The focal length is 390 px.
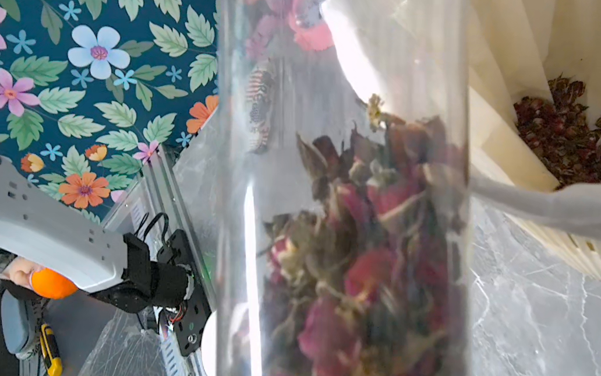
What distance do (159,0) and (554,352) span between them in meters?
0.709

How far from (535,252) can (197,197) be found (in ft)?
1.770

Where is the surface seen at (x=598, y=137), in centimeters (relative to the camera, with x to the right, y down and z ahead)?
(27.3, -4.2, 33.9)

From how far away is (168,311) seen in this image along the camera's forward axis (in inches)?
25.82

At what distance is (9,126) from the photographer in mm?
711

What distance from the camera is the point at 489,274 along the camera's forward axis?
0.371m

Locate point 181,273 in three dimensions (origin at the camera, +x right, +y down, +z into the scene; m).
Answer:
(-0.184, 0.128, 0.632)

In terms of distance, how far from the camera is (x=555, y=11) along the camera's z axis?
298mm

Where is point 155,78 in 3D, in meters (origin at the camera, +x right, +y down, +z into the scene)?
(-0.258, -0.184, 0.747)

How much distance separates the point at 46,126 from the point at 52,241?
0.379m

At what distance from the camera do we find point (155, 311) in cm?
69.2

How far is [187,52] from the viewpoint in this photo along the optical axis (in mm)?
740

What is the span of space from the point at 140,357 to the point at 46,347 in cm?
33.8

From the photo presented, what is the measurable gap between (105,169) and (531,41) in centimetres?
78.1

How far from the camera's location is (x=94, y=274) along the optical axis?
513 mm

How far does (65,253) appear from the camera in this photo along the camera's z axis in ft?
1.509

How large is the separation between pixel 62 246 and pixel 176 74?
1.326 feet

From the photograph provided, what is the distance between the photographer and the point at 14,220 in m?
0.397
